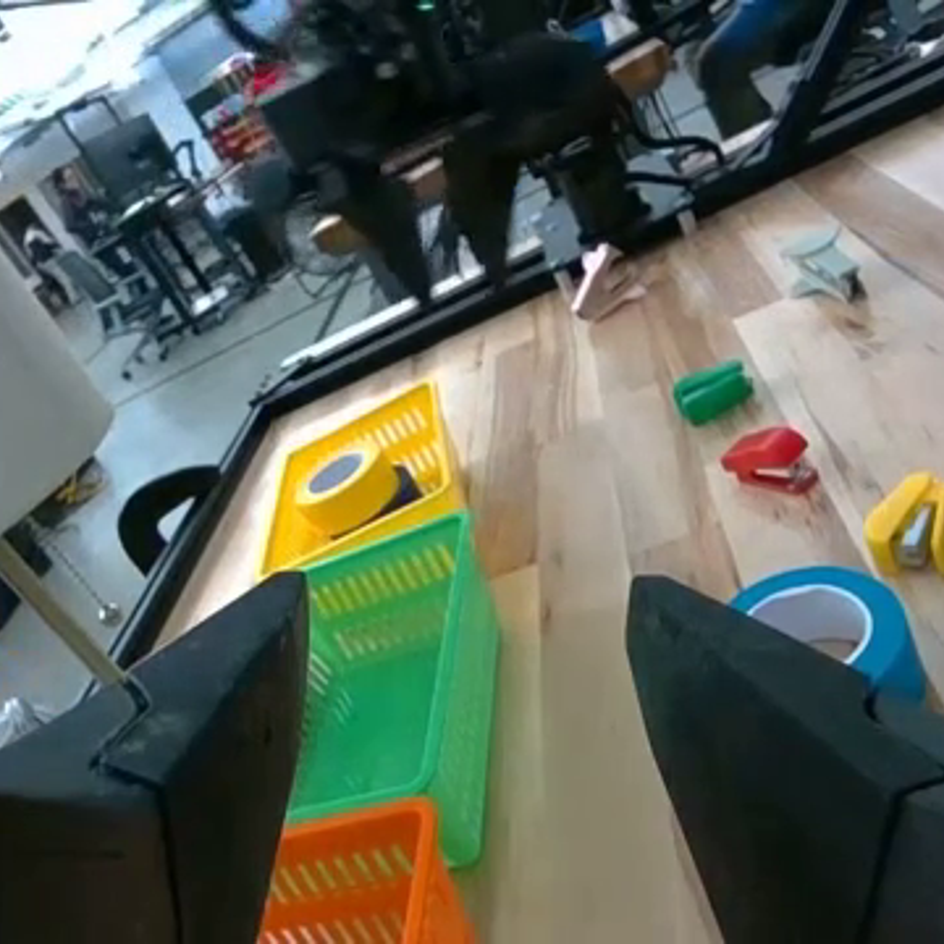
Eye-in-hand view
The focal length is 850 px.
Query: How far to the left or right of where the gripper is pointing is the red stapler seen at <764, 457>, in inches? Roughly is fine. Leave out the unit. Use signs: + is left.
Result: -6
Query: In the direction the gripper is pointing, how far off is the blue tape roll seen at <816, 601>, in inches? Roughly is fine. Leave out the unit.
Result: 6
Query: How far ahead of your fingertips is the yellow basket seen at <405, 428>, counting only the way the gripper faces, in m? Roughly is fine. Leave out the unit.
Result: 0.43
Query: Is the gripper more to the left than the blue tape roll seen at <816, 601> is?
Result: Yes.
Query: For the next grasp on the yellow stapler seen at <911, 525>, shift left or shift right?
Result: right
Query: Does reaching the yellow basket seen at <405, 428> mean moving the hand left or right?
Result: left
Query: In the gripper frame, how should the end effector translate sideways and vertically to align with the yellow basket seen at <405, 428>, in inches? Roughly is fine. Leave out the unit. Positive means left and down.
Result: (1, 4)
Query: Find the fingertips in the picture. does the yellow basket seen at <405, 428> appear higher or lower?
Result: Higher.
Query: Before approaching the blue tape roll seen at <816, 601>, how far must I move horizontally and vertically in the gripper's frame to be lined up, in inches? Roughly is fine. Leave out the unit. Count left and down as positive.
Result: (-5, 3)
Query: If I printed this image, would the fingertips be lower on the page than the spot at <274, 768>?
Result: No.
